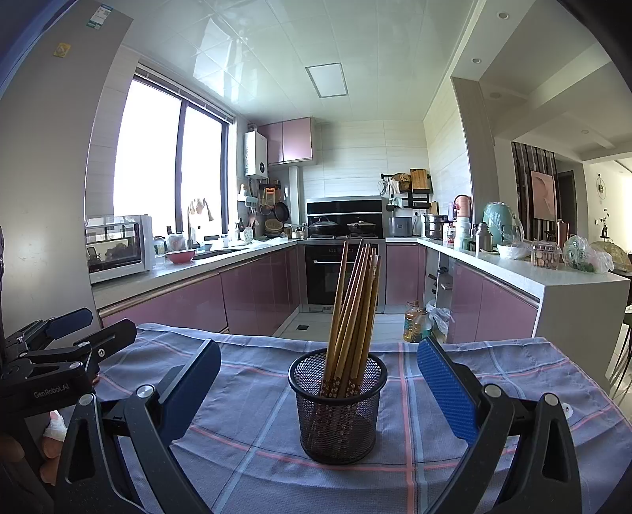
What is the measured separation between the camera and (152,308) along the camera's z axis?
728mm

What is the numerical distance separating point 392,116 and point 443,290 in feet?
7.16

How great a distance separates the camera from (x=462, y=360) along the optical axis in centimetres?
32.7

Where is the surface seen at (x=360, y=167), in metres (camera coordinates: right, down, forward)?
(0.517, -1.294, 2.737)

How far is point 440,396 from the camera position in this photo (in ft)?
0.28

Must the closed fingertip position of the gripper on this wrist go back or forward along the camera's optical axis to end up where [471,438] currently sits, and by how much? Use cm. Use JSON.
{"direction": "back", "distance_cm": 7.3}

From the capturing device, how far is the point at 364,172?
2740mm

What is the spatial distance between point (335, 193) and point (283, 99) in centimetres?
131.0

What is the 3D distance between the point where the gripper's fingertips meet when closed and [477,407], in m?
0.09

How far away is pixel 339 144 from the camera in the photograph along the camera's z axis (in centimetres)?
272.7

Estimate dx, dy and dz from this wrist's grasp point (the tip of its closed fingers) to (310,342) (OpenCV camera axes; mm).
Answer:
(-14, 89, 297)

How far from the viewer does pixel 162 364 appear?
1.152ft

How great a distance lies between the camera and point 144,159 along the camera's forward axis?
4.067 ft

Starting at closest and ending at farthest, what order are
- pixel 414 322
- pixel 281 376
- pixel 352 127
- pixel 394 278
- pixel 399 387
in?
pixel 399 387
pixel 281 376
pixel 414 322
pixel 394 278
pixel 352 127

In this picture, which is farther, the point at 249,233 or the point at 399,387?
the point at 249,233

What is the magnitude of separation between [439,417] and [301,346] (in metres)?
0.26

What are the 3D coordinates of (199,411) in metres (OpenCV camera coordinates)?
(-0.156, 0.181, 0.255)

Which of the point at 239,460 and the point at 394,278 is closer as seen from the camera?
the point at 239,460

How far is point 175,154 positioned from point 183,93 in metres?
0.57

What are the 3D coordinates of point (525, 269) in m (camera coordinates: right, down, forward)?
(0.703, -0.012, 0.598)

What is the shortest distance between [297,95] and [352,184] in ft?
4.19

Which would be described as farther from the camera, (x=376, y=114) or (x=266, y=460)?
(x=376, y=114)

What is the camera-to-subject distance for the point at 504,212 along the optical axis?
1214mm

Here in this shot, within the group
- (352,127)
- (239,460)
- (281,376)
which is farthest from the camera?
(352,127)

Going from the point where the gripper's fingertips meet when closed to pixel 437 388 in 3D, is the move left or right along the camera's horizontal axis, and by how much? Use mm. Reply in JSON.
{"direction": "right", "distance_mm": 52}

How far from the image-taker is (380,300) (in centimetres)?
244.7

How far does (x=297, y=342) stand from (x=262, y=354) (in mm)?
68
